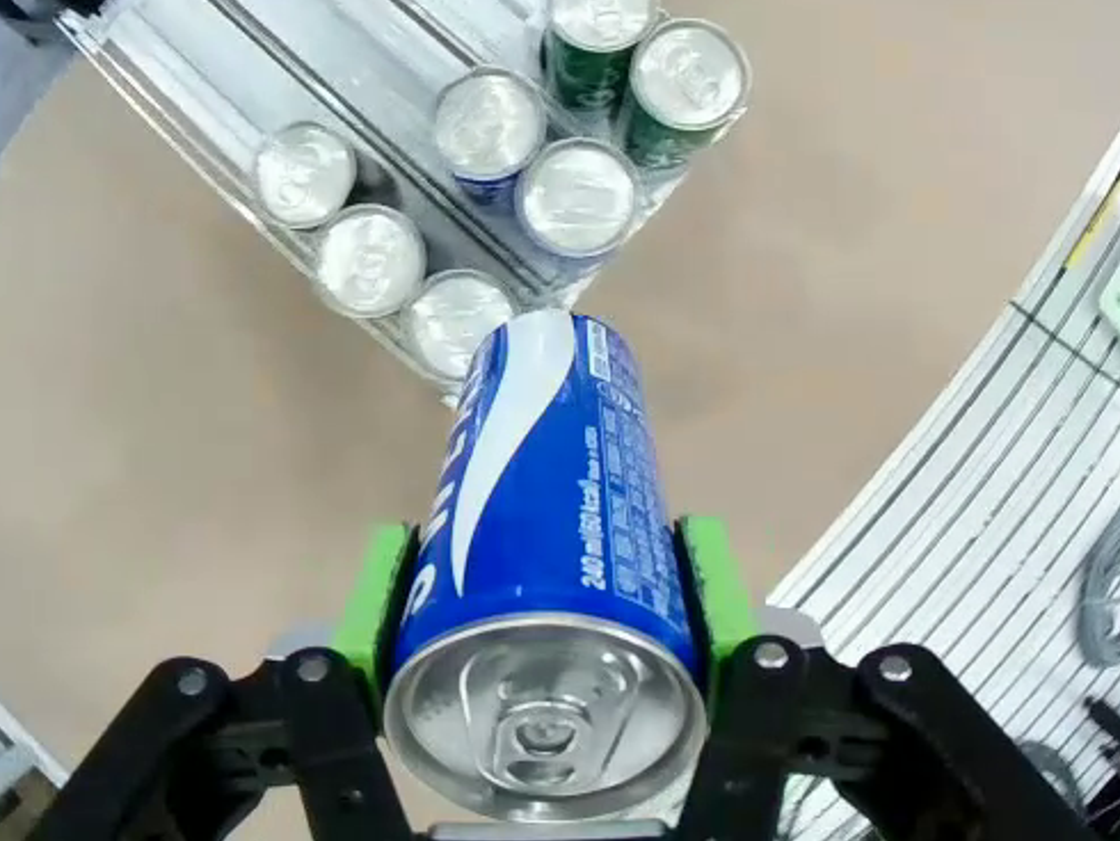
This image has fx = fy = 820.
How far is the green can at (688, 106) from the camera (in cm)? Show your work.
True size: about 5.3 cm
Edge pixels: (635, 53), (719, 137)
Apparent size = sqrt((719 - 635)^2 + (137 - 53)^2) = 119 px
Distance = focal length * true size / apparent size = 820 * 5.3 / 119 = 36.5 cm
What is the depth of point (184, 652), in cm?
49.0
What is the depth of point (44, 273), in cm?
49.5
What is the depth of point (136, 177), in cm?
49.5
